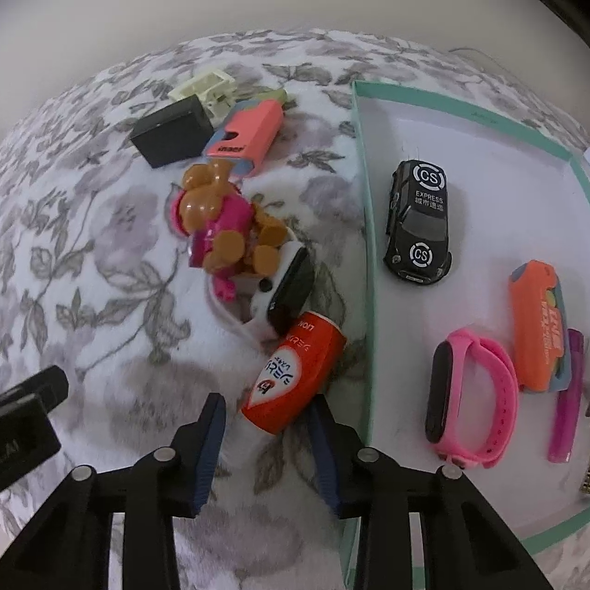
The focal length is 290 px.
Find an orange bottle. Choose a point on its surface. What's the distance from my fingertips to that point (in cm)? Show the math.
Where the fingertips would meet: pixel (267, 404), depth: about 12.9 cm
Orange bottle: pixel (294, 372), depth: about 11.2 cm
Forward = object depth - fingertip depth = 11.2 - 12.9 = -1.7 cm
Right of the fingertips: about 1.0 cm
Down from the fingertips: about -1.8 cm
Distance = sqrt(forward^2 + right^2 + down^2) = sqrt((-1.7)^2 + 1.0^2 + (-1.8)^2) = 2.7 cm
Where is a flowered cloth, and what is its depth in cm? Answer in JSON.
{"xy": [74, 259], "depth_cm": 17.6}
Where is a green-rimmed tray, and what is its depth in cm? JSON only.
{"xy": [404, 324], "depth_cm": 12.7}
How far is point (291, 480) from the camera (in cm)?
12.1
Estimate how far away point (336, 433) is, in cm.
9.1
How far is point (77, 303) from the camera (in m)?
0.17
